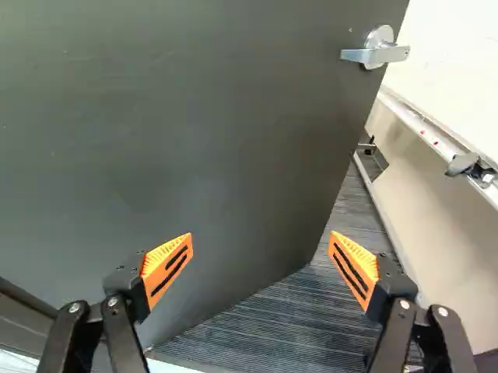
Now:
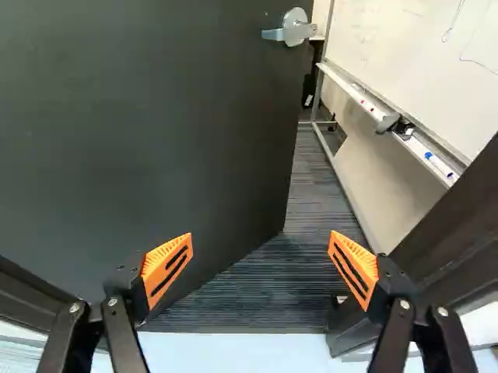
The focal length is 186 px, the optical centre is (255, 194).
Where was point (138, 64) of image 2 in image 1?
[195, 83]
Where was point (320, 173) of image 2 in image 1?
[355, 201]
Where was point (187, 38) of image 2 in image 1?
[257, 54]
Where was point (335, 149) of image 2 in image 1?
[374, 176]
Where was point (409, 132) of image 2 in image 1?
[488, 179]
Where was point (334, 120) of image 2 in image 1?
[372, 143]
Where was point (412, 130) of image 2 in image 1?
[491, 177]
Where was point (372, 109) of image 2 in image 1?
[436, 142]
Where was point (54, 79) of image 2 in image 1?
[92, 95]
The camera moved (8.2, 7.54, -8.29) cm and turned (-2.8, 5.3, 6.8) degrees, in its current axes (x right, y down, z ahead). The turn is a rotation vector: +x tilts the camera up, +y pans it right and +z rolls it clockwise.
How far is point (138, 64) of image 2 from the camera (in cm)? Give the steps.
Match in image 1: (195, 83)
Lens distortion: small
With the camera's turn undone = (195, 83) rotated by (2.8, -5.3, -6.8) degrees = (159, 75)
Disparity in x = 159 - 138 = 21 px
Pixels from centre = 159 - 255 = -96 px
Depth = (focal length * move right - pixels from centre * move ahead) / disparity = (186 * 8.2 - (-96) * (-8.29)) / 21 = (1525.2 - 795.84) / 21 = 729.36 / 21 = 34.7 cm
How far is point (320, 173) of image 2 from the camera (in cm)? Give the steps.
Match in image 1: (355, 201)
Lens distortion: small
With the camera's turn undone = (355, 201) rotated by (2.8, -5.3, -6.8) degrees = (334, 181)
Disparity in x = 334 - 320 = 14 px
Pixels from centre = 334 - 255 = 79 px
Depth = (focal length * move right - pixels from centre * move ahead) / disparity = (186 * 8.2 - 79 * (-8.29)) / 14 = (1525.2 - (-654.91)) / 14 = 2180.11 / 14 = 155.7 cm
